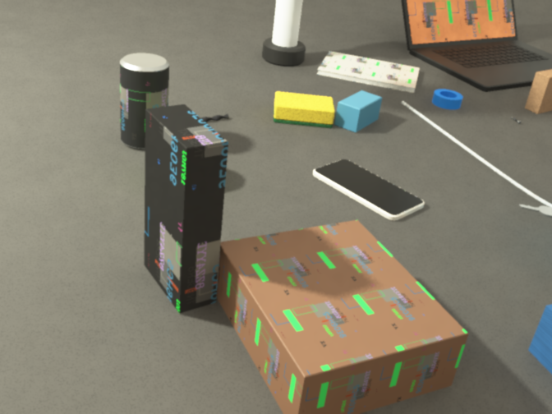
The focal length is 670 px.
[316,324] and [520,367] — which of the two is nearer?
[316,324]

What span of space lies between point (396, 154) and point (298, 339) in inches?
21.43

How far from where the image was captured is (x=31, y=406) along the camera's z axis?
54.3cm

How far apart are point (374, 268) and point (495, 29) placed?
1168 mm

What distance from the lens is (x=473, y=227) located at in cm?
86.3

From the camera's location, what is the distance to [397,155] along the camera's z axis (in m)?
1.026

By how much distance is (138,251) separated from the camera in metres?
0.740

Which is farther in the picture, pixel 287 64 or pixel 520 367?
pixel 287 64

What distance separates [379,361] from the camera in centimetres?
54.5

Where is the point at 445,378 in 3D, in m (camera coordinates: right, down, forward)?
(0.153, 0.154, 0.601)

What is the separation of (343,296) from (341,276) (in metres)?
0.030

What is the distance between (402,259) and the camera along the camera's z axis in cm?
78.3

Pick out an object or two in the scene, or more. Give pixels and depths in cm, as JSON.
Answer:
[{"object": "key", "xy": [542, 210], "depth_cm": 91.7}, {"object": "box", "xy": [183, 204], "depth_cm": 59.5}]

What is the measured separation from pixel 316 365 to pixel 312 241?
177 mm

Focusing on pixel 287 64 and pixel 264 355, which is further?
pixel 287 64

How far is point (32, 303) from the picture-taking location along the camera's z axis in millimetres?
649

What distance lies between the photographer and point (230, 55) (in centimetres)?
134.6

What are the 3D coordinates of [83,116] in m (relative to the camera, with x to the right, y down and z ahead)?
(-0.293, -0.138, 1.025)
